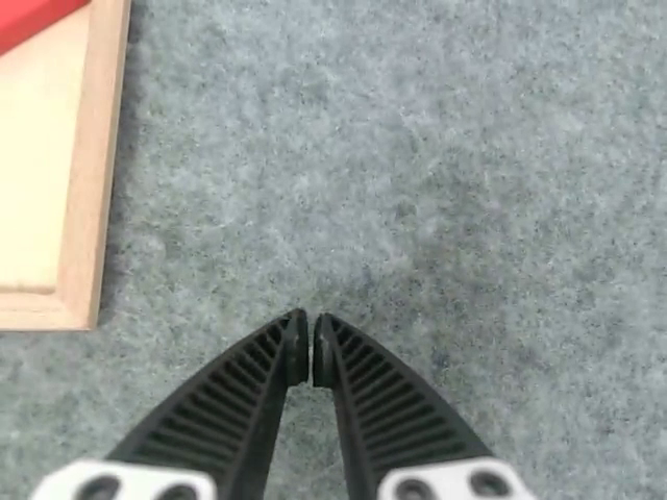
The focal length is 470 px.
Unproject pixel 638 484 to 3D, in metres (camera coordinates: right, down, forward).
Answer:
(0.113, 0.088, 0.171)

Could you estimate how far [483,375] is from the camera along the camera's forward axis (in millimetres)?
169

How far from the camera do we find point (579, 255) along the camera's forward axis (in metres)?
0.190

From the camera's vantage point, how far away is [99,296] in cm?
14.6

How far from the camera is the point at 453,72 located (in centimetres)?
19.7

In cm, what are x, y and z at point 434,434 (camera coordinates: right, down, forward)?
(1.9, 3.5, 8.6)

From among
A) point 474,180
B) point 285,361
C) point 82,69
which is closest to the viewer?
point 285,361

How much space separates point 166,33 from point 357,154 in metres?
0.082

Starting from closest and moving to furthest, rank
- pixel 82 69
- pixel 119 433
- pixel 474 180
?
pixel 119 433
pixel 82 69
pixel 474 180

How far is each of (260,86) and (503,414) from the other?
0.147 m

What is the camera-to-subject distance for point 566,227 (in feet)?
0.630

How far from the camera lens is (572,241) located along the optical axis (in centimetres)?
19.1

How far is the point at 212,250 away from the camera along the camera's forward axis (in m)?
0.158

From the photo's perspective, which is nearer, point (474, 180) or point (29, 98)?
point (29, 98)

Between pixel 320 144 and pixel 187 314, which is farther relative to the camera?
pixel 320 144

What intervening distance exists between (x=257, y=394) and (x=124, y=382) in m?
0.064

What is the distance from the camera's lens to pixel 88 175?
5.74 inches

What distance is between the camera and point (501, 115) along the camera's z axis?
7.77 inches

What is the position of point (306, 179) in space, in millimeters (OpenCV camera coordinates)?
(-8, -23, 171)

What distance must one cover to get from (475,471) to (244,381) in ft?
0.167

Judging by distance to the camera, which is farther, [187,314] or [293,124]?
[293,124]

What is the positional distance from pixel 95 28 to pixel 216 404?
133 millimetres
